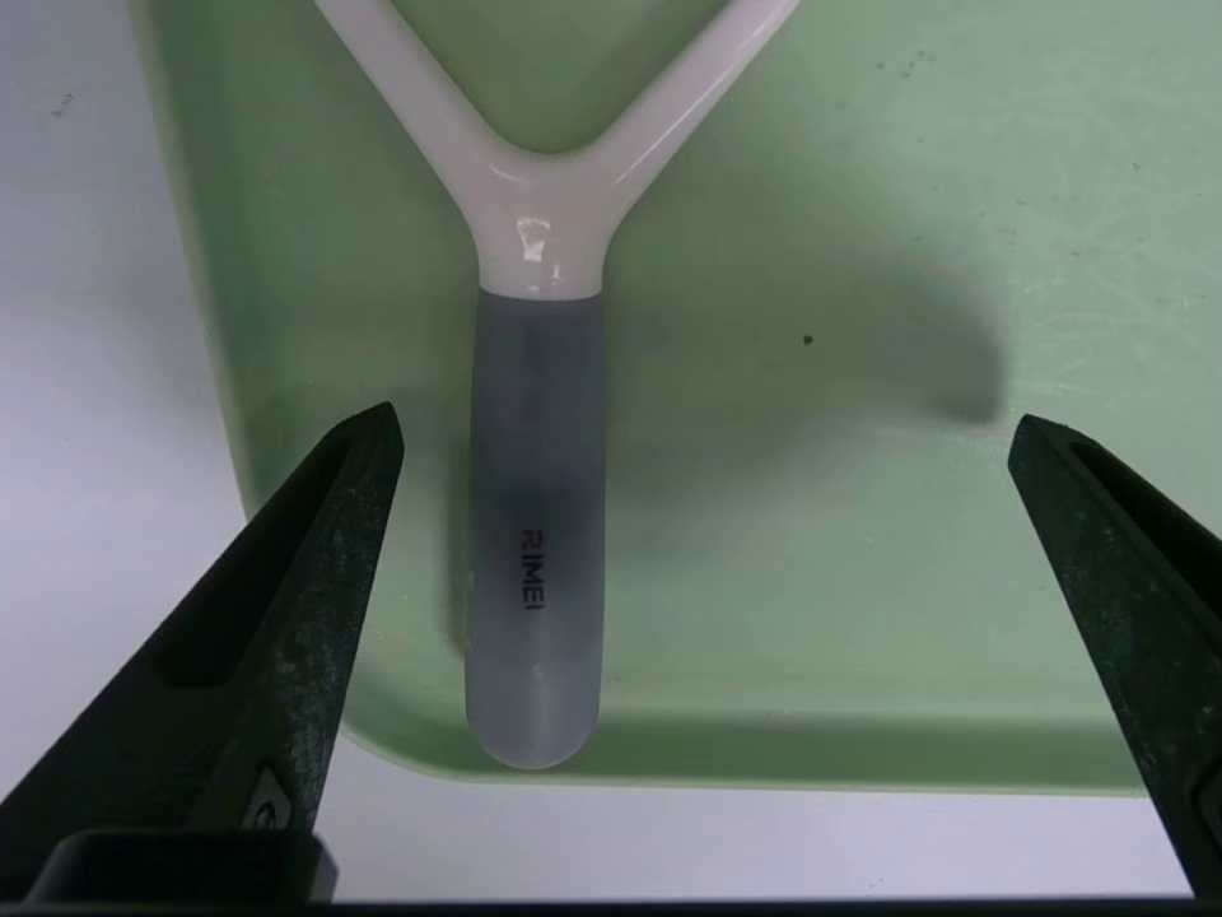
If the gripper is at the image centre, which way, left or right, must it move in the image to reach the green tray at x=1080, y=212?

Right.

After a vertical flip of this frame, where would the green tray at x=1080, y=212 appear: left or right?

Right.

